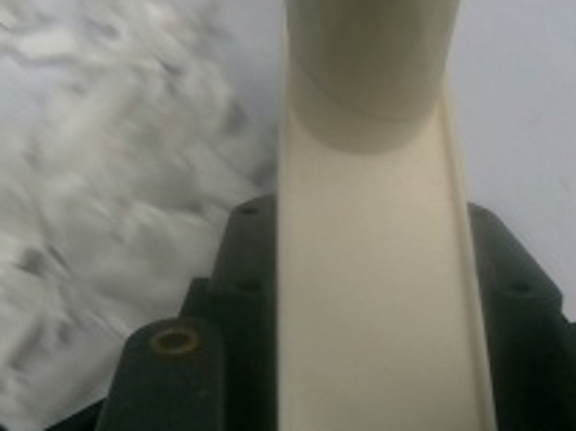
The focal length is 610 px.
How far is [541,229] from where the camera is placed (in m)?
0.185

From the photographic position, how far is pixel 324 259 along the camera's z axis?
8.4 centimetres

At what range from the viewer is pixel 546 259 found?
0.591ft

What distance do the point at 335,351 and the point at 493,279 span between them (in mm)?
25

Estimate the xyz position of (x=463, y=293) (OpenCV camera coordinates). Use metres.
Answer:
(0.024, 0.010, 0.080)

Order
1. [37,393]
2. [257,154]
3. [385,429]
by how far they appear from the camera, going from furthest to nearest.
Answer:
[257,154]
[37,393]
[385,429]

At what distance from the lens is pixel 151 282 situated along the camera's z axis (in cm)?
14.8

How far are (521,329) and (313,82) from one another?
0.158 feet

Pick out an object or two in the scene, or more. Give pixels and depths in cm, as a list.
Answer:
- small brush [374,312]: 7.9 cm

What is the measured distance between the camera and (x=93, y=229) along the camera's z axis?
148mm

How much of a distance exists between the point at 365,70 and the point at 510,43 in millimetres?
152

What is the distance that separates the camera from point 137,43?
6.94 inches

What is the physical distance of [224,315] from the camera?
0.265 feet

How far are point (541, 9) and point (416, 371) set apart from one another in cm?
19.9

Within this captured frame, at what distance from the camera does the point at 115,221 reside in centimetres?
15.1

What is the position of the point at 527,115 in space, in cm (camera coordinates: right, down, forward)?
(8.1, -3.4, 20.3)

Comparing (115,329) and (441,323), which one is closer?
(441,323)

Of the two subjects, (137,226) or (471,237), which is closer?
(471,237)
